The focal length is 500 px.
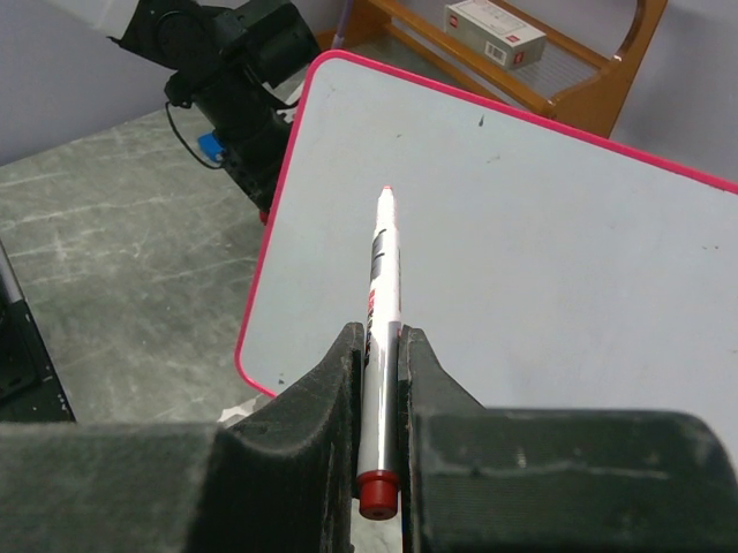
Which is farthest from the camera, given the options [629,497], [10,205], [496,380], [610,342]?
[10,205]

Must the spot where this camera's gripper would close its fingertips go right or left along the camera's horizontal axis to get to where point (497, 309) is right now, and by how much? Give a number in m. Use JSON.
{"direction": "right", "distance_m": 0.085}

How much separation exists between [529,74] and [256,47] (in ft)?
1.002

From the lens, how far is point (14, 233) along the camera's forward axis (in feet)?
2.079

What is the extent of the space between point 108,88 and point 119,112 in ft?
0.125

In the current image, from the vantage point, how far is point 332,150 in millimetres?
388

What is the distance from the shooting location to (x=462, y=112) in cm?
34.5

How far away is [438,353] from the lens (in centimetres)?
37.5

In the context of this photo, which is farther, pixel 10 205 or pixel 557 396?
pixel 10 205

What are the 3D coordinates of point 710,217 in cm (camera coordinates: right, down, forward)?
(21.2, -3.7, 29.1)

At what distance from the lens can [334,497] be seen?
0.079 m

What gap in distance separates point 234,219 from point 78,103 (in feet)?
1.004

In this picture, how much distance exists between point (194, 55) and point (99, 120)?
0.423 metres

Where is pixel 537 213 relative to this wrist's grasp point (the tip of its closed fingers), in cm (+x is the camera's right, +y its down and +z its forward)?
(10.8, -6.1, 18.2)

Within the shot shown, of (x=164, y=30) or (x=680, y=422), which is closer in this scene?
(x=680, y=422)

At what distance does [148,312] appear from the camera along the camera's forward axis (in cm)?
55.7

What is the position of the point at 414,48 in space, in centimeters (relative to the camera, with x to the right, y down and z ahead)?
(8.2, -40.2, 87.6)

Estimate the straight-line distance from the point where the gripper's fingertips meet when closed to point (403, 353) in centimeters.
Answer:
2.4

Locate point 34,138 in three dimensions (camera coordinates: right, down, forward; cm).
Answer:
(-46.5, -19.2, 73.0)

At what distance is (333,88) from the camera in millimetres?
381

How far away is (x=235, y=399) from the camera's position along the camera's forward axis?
1.619 ft

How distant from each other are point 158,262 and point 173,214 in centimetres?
7.7

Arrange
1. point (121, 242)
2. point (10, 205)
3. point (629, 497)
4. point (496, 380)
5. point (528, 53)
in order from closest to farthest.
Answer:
point (629, 497) < point (496, 380) < point (528, 53) < point (121, 242) < point (10, 205)

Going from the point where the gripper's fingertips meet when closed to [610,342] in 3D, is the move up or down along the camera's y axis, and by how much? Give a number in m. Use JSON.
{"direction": "down", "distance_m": 0.026}

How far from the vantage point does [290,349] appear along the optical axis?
1.442ft

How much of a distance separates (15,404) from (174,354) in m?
0.143

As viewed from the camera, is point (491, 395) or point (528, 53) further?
point (528, 53)
